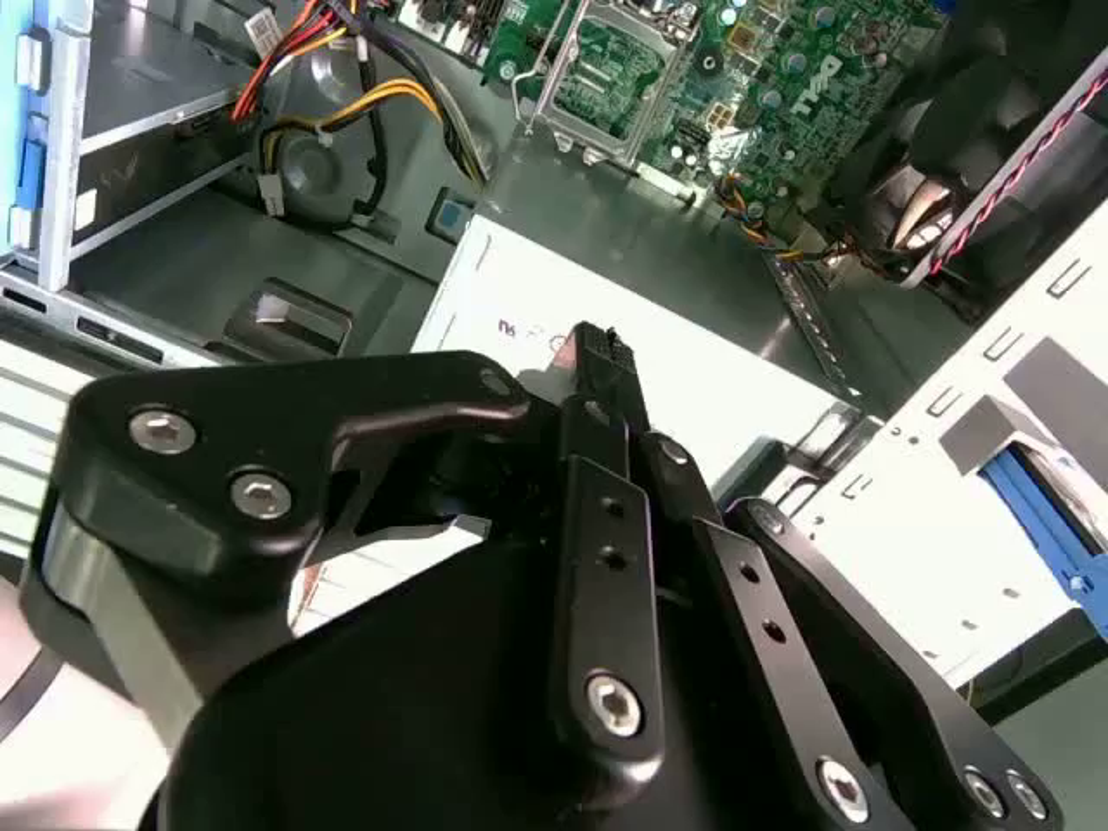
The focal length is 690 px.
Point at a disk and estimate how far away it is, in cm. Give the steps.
Location: (1046, 511)
Edges: (1040, 556), (1084, 523)
Apparent size = sqrt((1084 - 1040)^2 + (556 - 523)^2) = 55 px
Real size ≈ 2.4 cm
Distance = focal length * real size / apparent size = 690 * 2.4 / 55 = 30.1 cm
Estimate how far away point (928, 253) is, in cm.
18.9
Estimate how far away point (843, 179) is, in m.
0.26
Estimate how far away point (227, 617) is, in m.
0.07
